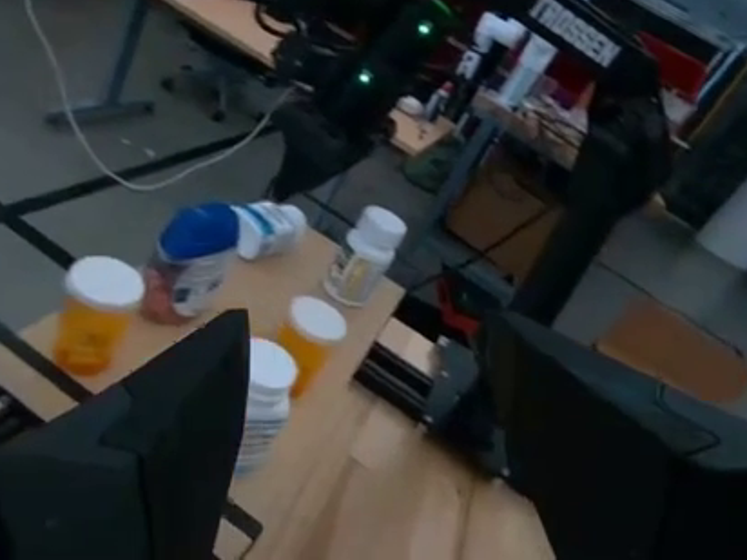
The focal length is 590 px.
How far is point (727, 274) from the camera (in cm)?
533.0
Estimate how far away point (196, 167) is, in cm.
293.4
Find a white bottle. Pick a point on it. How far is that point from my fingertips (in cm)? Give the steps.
Where the fingertips would meet: at (379, 342), depth: about 11.0 cm
White bottle: at (367, 252), depth: about 56.4 cm
Ahead = object depth - fingertip depth = 56.4 - 11.0 = 45.4 cm
Right of the fingertips: about 3.0 cm
Down from the fingertips: about -0.6 cm
Straight-line distance = sqrt(ahead^2 + right^2 + down^2) = sqrt(45.4^2 + 3.0^2 + (-0.6)^2) = 45.5 cm
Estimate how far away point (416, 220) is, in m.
3.467
